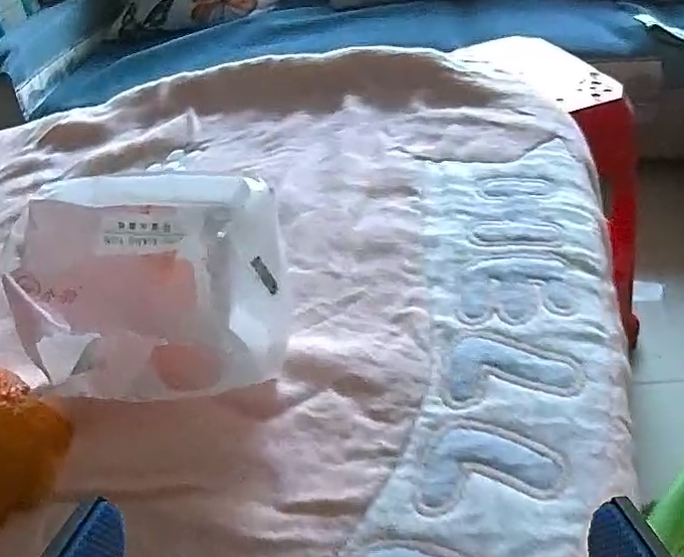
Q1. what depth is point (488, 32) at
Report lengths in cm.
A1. Close to 133.4 cm.

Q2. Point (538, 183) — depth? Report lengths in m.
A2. That's 0.333 m.

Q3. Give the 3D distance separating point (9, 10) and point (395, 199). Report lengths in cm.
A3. My estimate is 374.6 cm.

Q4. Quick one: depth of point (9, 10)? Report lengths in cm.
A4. Estimated at 307.2 cm.

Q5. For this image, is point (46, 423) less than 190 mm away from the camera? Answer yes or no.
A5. No

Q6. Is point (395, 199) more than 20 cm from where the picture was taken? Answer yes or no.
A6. Yes

